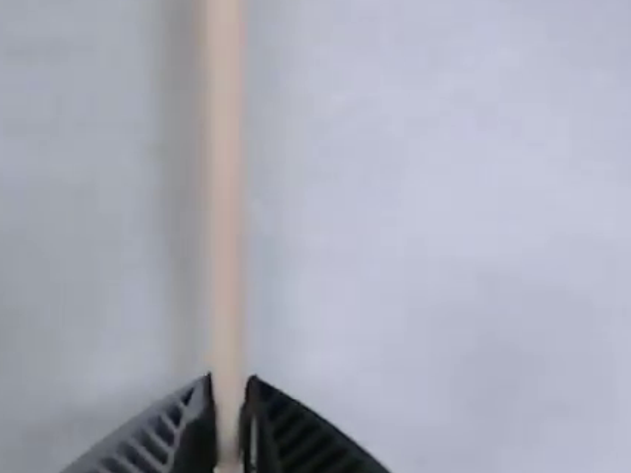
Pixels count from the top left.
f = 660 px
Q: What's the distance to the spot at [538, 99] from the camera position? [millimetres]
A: around 127 mm
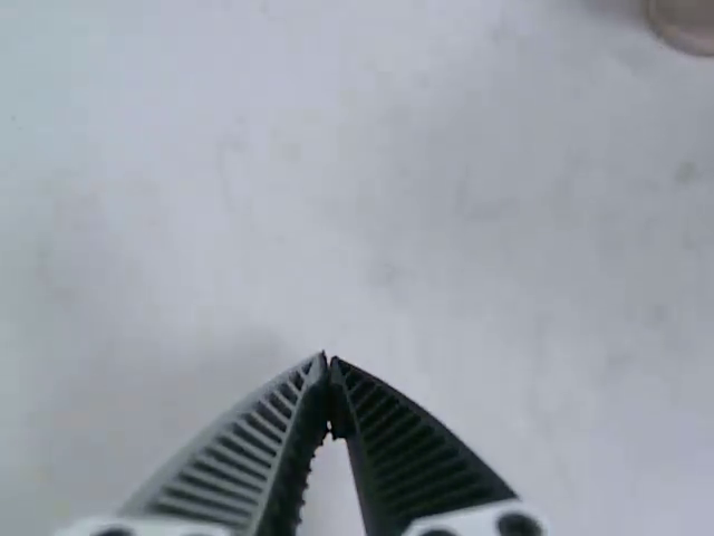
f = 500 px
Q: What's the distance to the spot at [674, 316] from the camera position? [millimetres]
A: around 147 mm
